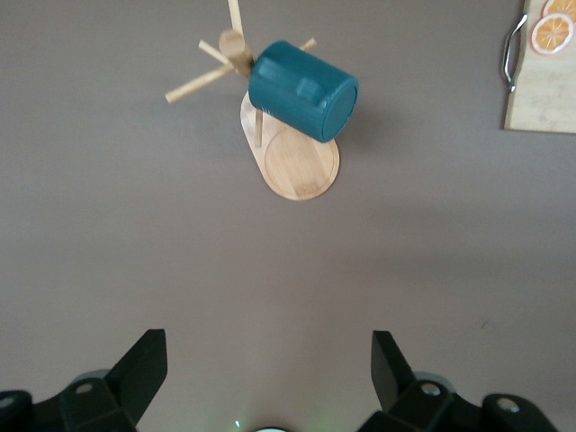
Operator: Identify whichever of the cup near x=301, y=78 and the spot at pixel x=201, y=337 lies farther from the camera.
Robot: The spot at pixel x=201, y=337
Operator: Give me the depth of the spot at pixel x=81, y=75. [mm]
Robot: Roughly 612 mm
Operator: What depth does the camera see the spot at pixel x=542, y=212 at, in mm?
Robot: Roughly 600 mm
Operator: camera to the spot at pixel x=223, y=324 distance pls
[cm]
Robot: Roughly 67 cm
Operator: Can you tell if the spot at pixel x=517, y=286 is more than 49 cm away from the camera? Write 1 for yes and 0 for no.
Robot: 1
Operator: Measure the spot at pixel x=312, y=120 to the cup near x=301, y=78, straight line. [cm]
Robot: Roughly 4 cm
